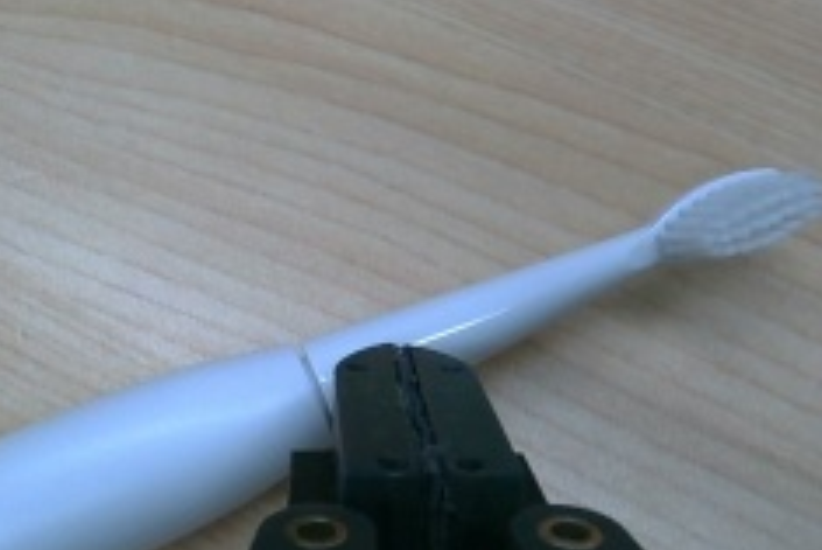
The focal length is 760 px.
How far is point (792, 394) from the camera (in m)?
0.121
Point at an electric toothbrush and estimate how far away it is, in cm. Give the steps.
Location: (33, 485)
Edges: (165, 377), (224, 512)
Size in pixels = sqrt((224 - 165)^2 + (512 - 377)^2) = 147 px
Actual size: about 2.1 cm
Distance from the camera = focal length * actual size / size in pixels = 760 * 2.1 / 147 = 10.9 cm
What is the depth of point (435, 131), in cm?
14.4
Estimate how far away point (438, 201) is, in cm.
13.9
